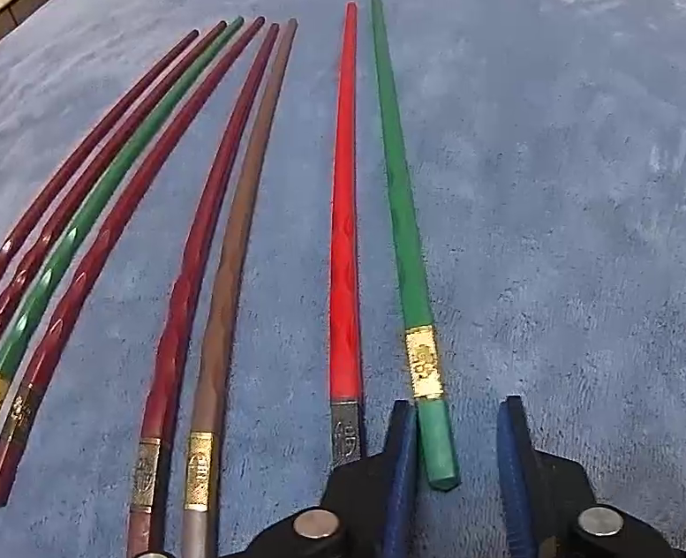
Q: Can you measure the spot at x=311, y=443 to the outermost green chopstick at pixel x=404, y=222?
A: 2.7 inches.
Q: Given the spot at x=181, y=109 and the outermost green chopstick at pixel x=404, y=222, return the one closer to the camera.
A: The outermost green chopstick at pixel x=404, y=222.
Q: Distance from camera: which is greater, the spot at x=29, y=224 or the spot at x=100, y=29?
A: The spot at x=100, y=29.
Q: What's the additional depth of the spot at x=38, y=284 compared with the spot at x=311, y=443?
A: 1.9 inches.
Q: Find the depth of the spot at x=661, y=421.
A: 4.3 inches.
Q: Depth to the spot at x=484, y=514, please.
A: 4.3 inches.
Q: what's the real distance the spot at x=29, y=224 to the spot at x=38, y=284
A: 1.6 inches.
